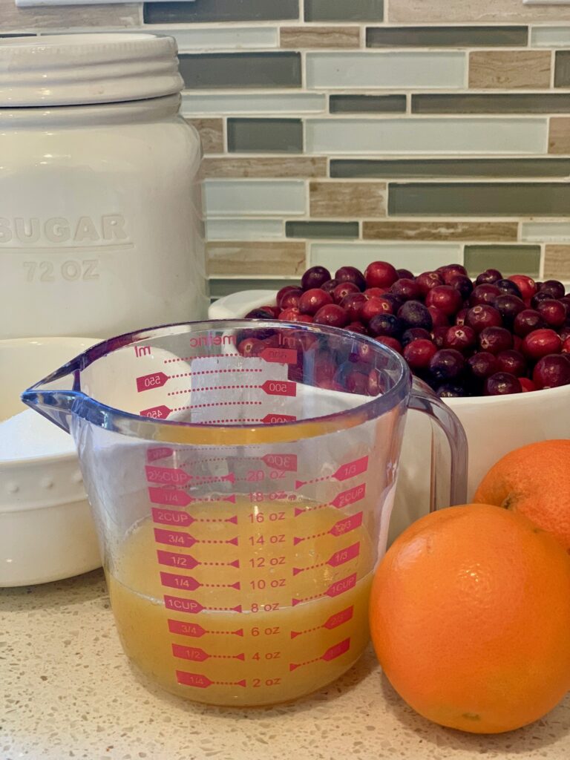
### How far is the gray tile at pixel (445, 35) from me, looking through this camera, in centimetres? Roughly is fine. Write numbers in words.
eighty-eight centimetres

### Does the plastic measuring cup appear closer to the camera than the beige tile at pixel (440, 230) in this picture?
yes

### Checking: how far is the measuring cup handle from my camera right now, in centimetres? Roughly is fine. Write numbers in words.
fifty-seven centimetres

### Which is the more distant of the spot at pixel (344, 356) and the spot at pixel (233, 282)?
the spot at pixel (233, 282)

